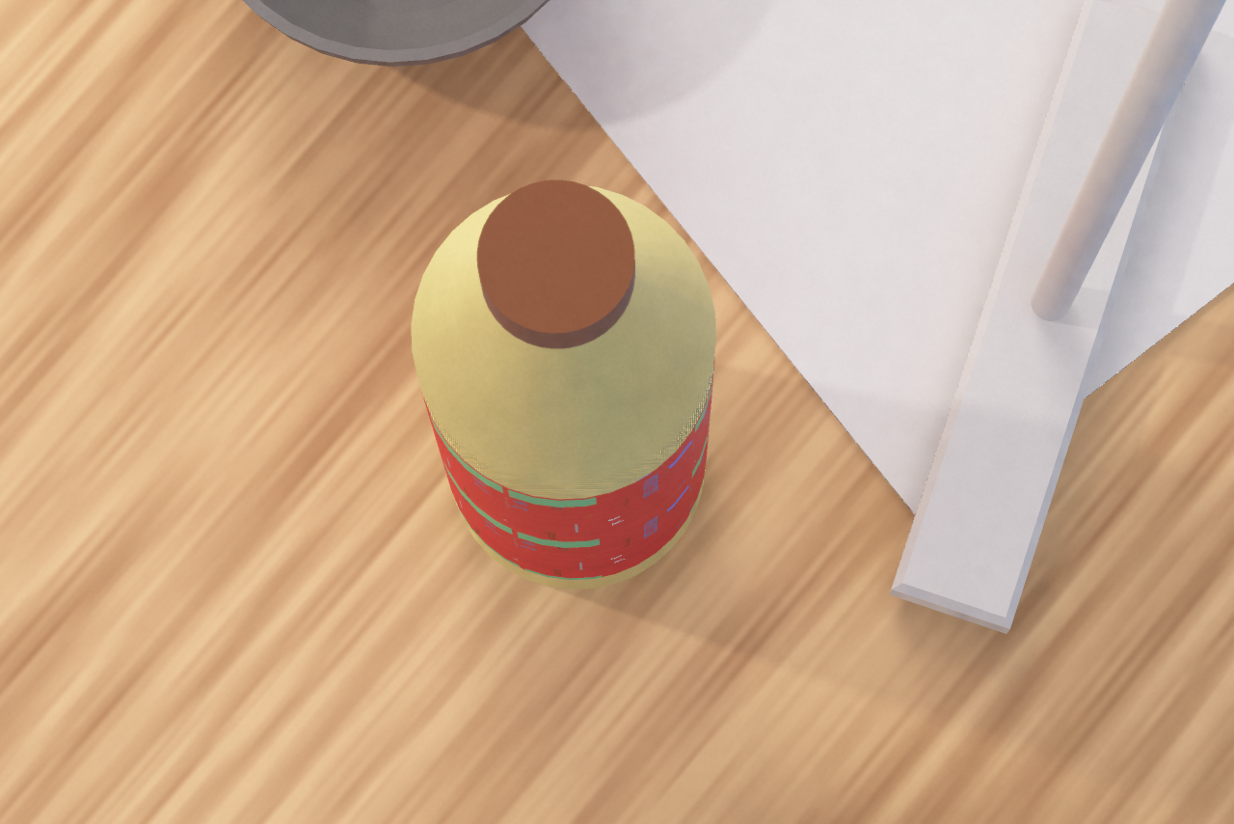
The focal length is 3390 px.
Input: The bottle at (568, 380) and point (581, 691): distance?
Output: 17.5 cm
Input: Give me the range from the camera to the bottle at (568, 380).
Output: 66.8 cm
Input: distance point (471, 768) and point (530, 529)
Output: 9.1 cm
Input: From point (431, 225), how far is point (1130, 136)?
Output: 22.8 cm
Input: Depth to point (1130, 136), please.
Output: 67.9 cm
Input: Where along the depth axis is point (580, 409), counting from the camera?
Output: 67.6 cm
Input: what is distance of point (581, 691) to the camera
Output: 82.6 cm
